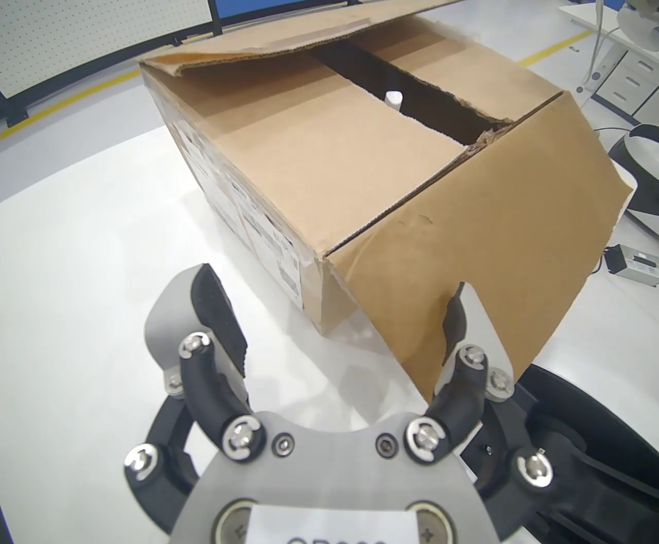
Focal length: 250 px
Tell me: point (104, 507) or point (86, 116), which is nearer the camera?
point (104, 507)
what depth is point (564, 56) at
230.0 cm
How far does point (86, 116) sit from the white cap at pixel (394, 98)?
198.8 cm
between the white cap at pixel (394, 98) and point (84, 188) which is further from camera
point (84, 188)
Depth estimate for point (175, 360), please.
8.2 cm
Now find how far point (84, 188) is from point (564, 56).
408.5 cm
